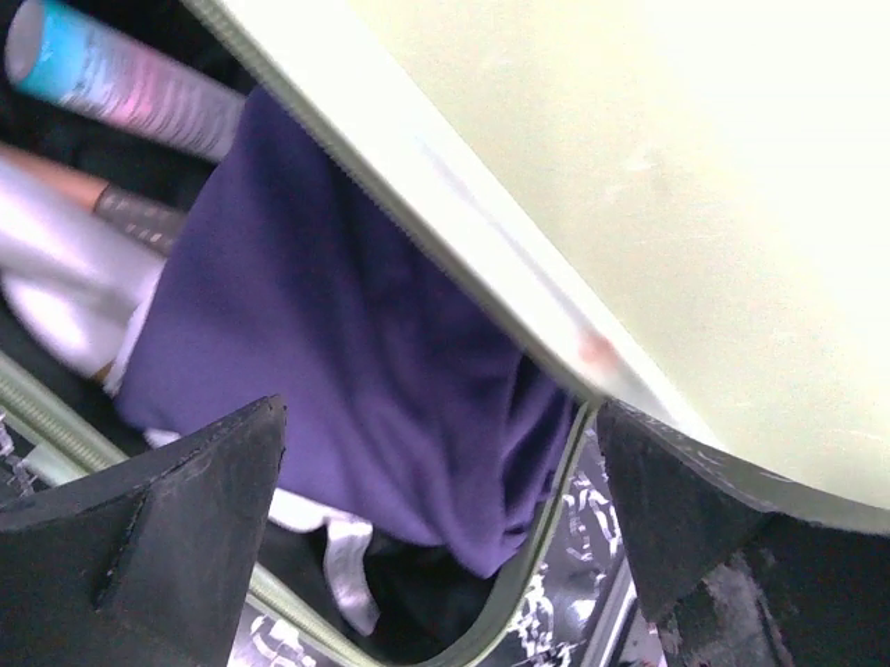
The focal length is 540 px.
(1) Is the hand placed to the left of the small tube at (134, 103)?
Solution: Nope.
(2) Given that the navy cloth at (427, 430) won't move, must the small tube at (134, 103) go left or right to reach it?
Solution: Right.
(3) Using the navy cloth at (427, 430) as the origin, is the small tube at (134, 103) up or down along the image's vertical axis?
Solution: Up.
